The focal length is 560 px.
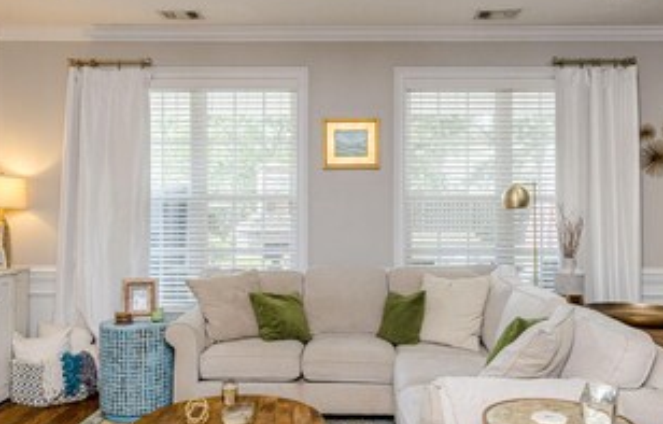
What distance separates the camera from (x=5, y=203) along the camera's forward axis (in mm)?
4138

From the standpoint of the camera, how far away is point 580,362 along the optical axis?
2249 mm

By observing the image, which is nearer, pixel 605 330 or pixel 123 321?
pixel 605 330

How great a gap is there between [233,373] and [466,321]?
4.89ft

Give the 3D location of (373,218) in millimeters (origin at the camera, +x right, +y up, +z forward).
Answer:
(341, -61, 4379)

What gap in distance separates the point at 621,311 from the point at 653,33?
102 inches

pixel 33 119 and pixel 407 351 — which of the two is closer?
pixel 407 351

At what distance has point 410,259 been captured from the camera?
14.3 ft

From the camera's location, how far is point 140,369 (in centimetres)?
353

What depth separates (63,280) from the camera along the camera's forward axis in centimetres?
430

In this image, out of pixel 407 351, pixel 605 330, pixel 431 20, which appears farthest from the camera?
pixel 431 20

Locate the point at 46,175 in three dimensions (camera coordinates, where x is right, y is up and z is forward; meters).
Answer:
(-2.23, 0.28, 4.48)

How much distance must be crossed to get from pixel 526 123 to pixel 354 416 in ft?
8.48

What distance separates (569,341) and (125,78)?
3679 mm

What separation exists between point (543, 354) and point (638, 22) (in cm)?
320

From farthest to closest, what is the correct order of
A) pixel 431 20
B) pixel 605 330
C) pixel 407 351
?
1. pixel 431 20
2. pixel 407 351
3. pixel 605 330

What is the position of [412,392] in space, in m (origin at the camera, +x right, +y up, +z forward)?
(0.39, -0.88, 2.64)

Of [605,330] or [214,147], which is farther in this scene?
[214,147]

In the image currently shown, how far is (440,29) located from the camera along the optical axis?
4339 millimetres

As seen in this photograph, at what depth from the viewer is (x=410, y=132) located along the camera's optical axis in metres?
4.40

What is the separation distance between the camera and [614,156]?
421 cm

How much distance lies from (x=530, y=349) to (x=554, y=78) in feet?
9.40

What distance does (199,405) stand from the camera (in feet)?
8.66
